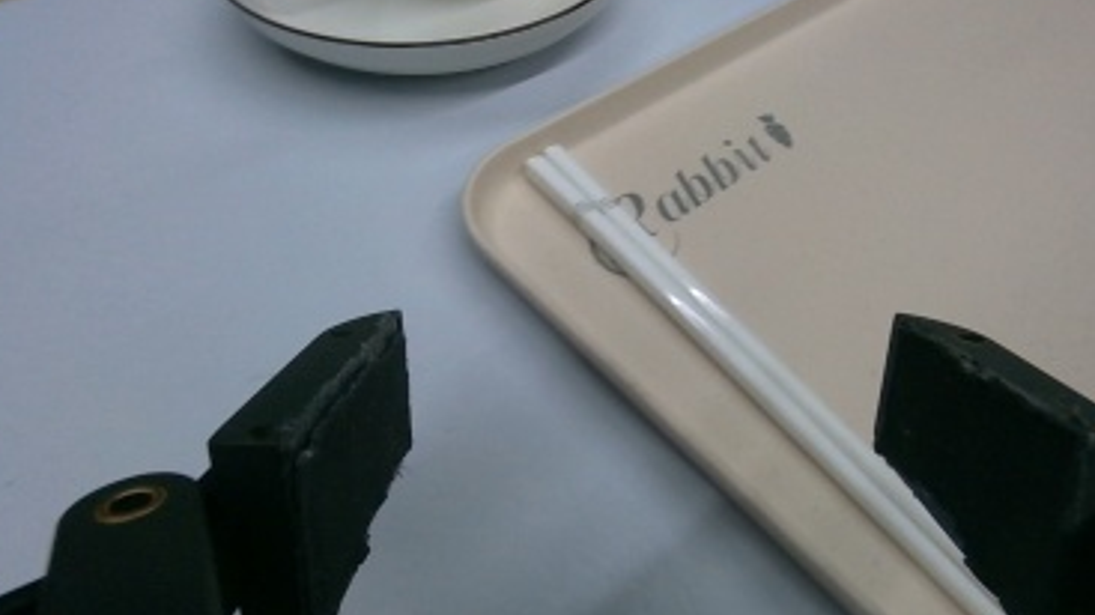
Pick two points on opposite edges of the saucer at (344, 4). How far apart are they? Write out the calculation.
Physical span ≈ 13.1 cm
Edge pixels: (243, 13), (595, 13)
Span in pixels = 595 − 243 = 352 px
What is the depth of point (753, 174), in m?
0.236
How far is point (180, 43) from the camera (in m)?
0.280
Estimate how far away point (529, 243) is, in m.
0.213
